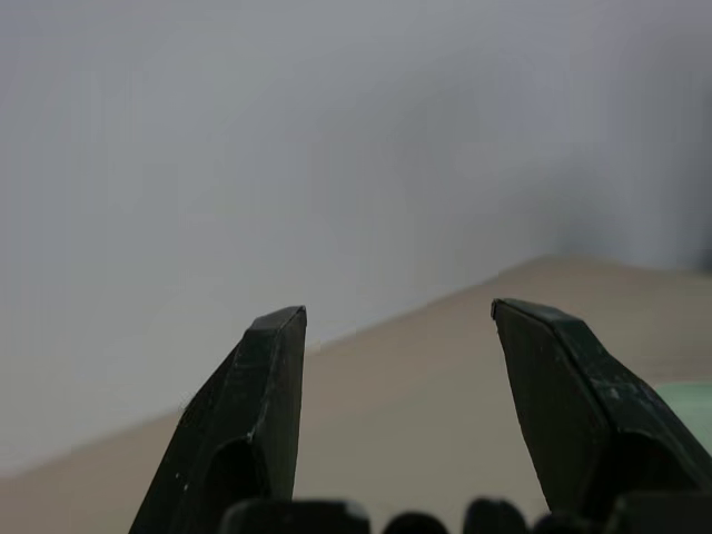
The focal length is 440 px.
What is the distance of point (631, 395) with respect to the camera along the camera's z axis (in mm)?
63

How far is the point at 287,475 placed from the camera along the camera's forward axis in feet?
0.244

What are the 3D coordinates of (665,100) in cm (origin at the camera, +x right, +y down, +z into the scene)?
(62.2, -34.0, 86.2)

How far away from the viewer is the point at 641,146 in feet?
2.824

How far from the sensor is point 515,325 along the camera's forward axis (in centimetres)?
9.2

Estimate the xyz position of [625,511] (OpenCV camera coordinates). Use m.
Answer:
(0.033, 0.029, 0.052)

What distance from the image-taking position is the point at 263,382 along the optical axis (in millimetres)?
67

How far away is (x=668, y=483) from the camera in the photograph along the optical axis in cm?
6.0

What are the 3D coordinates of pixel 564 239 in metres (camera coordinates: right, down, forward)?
(0.403, -0.058, 0.840)

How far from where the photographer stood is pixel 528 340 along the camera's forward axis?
0.278 ft

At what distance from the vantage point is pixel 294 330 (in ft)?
0.285

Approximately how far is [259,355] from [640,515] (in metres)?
0.056

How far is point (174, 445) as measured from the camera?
6.1cm
